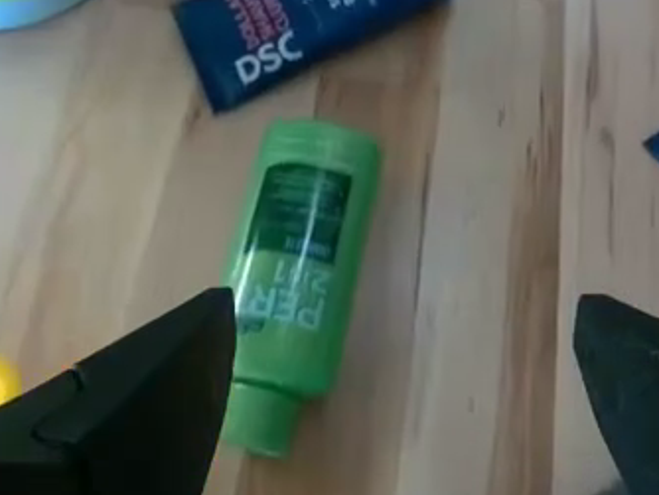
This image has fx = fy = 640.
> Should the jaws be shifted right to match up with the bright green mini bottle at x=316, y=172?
no
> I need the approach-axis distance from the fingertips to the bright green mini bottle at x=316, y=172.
3.5 inches
